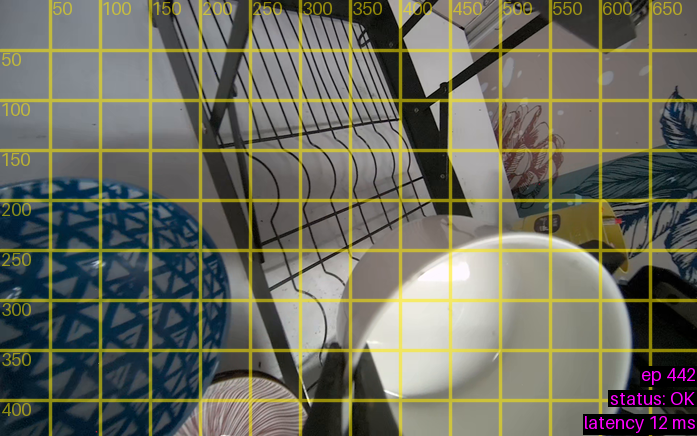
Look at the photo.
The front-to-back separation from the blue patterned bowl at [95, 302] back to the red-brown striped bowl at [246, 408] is 0.044 meters.
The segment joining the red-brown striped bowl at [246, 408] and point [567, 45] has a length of 0.812 meters.
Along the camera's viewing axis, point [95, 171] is 0.186 meters out.
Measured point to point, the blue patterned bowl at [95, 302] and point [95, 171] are 0.107 meters apart.
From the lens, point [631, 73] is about 0.461 meters away.
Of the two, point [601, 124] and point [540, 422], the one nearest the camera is point [540, 422].
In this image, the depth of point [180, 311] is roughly 0.143 meters.
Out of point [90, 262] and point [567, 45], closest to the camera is point [90, 262].
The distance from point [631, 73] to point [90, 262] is 0.801 meters.
